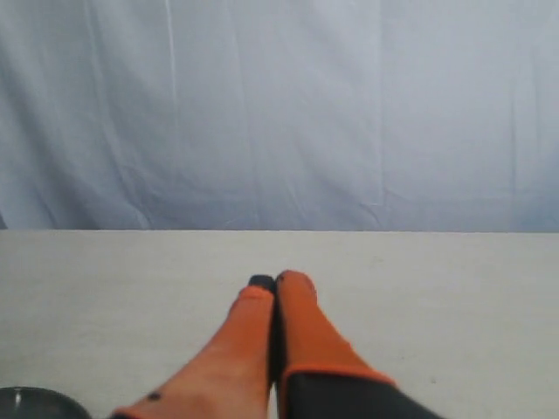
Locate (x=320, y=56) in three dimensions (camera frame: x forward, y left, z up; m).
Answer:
(0.761, -0.074, 0.240)

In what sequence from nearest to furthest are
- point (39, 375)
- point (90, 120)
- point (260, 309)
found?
point (260, 309) → point (39, 375) → point (90, 120)

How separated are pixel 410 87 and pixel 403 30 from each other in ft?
0.31

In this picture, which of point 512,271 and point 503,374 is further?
point 512,271

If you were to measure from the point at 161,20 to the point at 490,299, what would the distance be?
2.263ft

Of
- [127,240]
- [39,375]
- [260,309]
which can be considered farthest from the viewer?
[127,240]

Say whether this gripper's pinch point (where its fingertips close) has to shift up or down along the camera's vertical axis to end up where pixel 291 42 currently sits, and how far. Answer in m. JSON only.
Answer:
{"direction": "up", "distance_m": 0.296}

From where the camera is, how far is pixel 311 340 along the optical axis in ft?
0.27

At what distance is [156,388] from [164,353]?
0.05 metres

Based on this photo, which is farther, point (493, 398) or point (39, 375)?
point (39, 375)

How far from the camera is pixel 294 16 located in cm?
74.2

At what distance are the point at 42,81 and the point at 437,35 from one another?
0.75m

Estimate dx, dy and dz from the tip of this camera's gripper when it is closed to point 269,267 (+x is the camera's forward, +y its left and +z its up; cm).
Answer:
(49.3, 1.2, -7.5)

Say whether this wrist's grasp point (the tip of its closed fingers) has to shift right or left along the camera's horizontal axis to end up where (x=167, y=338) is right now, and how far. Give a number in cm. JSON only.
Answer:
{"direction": "left", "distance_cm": 12.3}

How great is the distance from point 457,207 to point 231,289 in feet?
1.60

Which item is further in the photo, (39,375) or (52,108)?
(52,108)

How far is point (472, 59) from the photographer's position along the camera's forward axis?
72.3 centimetres

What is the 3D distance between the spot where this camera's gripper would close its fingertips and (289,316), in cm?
2.9

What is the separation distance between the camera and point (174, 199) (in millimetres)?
927

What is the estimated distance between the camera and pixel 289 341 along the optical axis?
83mm

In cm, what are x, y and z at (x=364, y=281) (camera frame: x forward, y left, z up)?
(56.1, -11.2, -11.6)

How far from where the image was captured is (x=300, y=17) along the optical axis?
0.74 metres

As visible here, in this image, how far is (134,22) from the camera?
792 millimetres

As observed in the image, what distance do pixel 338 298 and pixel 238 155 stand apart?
41.7 centimetres

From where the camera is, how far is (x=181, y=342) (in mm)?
475

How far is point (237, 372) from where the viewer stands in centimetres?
7.1

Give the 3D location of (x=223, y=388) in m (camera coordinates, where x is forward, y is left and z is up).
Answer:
(0.065, 0.008, -0.030)
